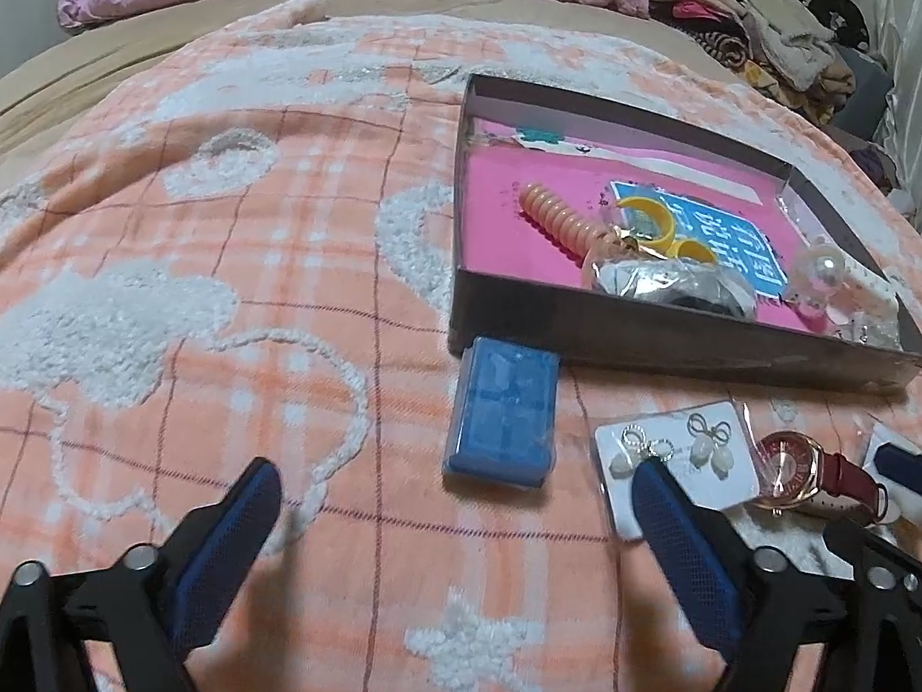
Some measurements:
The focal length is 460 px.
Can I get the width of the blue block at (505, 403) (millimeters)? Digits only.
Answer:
30
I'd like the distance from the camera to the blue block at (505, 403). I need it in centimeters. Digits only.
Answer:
13.6
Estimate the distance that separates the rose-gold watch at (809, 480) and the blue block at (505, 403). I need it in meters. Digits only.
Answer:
0.128
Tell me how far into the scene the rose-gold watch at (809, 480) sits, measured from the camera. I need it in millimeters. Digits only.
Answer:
131
